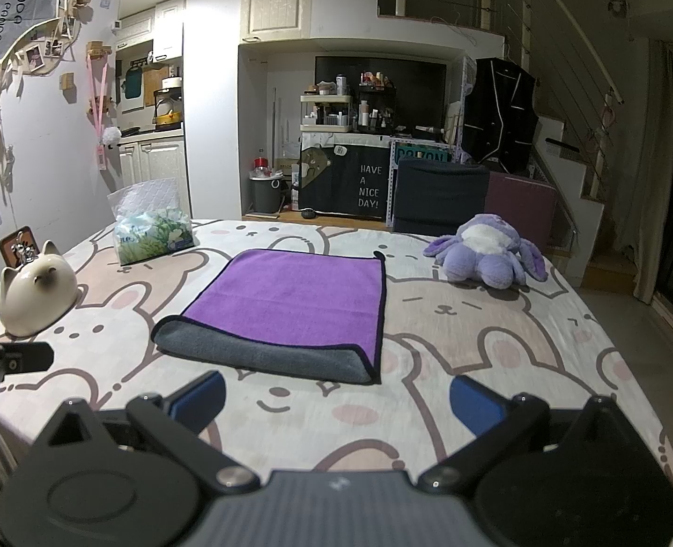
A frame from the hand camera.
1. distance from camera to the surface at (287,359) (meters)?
0.387 meters or so.
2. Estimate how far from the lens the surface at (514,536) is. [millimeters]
Looks like 35 millimeters.
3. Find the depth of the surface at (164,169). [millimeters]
Roughly 2308 millimeters from the viewpoint.
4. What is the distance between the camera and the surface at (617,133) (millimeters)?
It's 1760 millimeters away.
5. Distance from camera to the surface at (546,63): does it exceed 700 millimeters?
Yes.
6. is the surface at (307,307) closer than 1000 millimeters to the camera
Yes.
